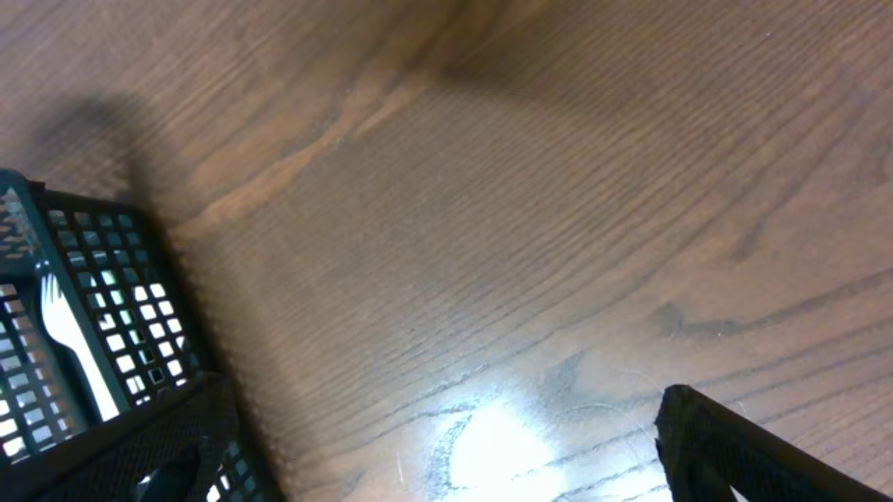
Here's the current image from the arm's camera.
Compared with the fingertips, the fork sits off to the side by 265 mm to the left.
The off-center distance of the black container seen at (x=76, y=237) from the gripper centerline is 199 mm to the left.
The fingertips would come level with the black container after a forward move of 149 mm.
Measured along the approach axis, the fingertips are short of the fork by 187 mm.
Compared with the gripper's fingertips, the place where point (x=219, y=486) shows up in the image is lower.
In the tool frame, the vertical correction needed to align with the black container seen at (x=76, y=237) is 24 mm down.
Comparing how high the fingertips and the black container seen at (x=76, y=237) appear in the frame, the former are lower.
